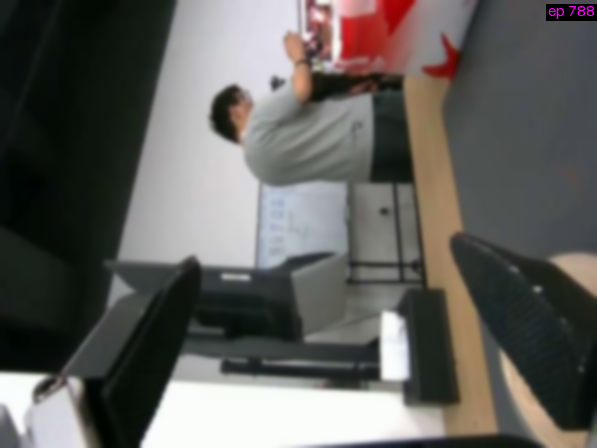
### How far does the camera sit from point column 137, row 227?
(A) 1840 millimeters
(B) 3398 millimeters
(B) 3398 millimeters

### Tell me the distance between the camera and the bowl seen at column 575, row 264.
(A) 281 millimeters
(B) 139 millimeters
(A) 281 millimeters

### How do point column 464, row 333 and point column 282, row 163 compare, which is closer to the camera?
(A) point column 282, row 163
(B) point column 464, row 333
(B) point column 464, row 333

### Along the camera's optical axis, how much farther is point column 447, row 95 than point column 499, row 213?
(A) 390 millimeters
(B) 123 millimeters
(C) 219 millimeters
(C) 219 millimeters

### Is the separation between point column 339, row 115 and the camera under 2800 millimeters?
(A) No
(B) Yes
(B) Yes

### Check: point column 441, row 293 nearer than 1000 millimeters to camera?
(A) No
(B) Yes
(B) Yes

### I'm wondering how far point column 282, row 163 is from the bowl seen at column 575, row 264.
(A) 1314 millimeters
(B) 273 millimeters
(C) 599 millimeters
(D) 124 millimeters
(A) 1314 millimeters

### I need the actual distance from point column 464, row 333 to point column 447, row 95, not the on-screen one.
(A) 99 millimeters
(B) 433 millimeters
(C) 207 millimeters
(B) 433 millimeters

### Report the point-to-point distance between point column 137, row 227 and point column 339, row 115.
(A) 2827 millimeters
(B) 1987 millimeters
(A) 2827 millimeters

